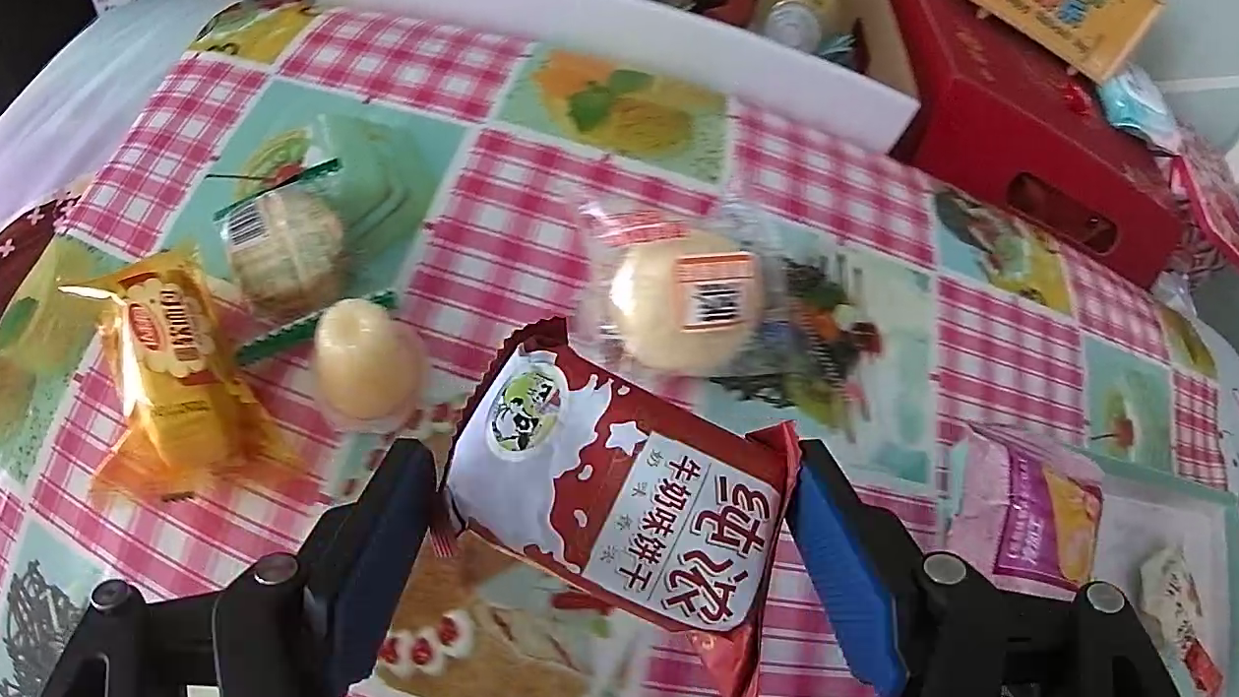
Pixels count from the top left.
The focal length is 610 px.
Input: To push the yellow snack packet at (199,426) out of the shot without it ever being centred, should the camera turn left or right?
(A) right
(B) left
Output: A
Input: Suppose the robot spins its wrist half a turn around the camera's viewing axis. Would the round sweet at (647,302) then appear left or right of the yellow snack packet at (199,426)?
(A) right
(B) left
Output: B
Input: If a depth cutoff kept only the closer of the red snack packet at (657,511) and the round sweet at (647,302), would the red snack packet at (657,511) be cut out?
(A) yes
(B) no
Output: B
